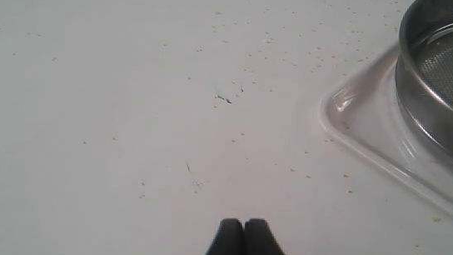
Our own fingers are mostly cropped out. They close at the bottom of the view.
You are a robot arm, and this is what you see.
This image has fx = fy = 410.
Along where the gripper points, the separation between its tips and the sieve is 218 mm.
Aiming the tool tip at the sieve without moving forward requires 163 mm to the right and 11 mm up.
